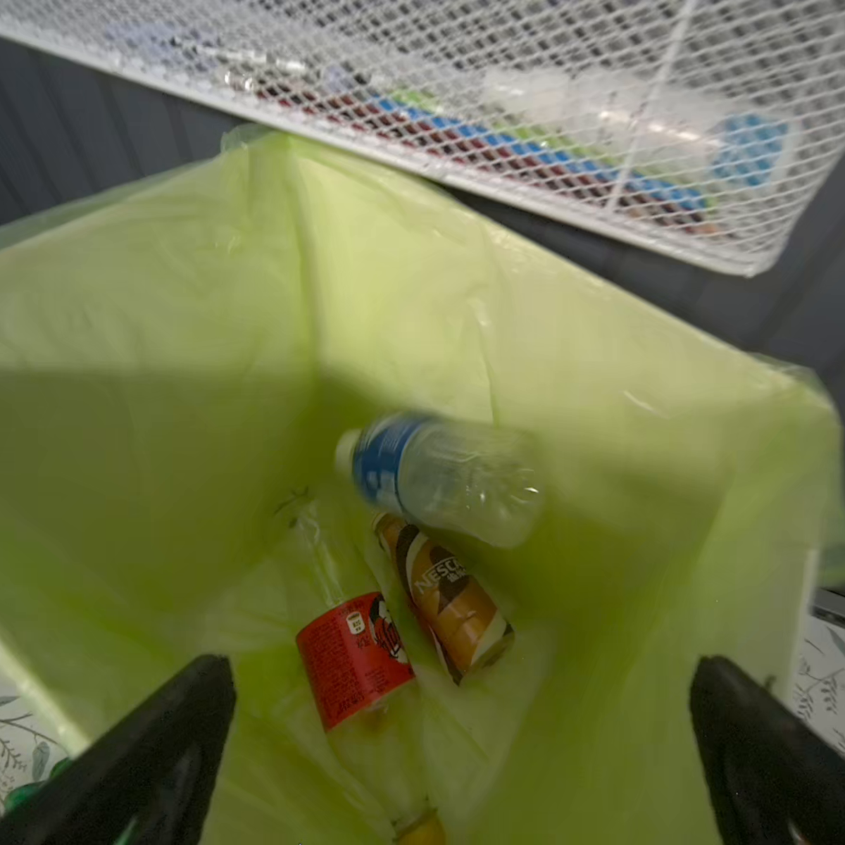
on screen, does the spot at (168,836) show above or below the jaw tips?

Below

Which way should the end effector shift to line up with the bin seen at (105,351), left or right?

Left

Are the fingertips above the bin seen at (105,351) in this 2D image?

No

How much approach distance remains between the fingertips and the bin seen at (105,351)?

14 centimetres

